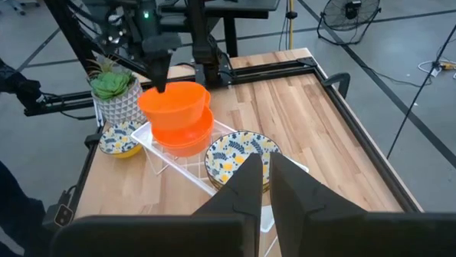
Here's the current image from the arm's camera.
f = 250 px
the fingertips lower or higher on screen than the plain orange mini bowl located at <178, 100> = lower
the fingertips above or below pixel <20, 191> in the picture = above
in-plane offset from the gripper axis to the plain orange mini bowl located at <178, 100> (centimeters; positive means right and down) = [-13, 7]
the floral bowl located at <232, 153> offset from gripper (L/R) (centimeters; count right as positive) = -3
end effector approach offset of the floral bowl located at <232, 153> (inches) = 11
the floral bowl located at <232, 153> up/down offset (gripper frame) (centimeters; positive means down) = 15
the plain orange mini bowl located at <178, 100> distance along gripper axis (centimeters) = 36
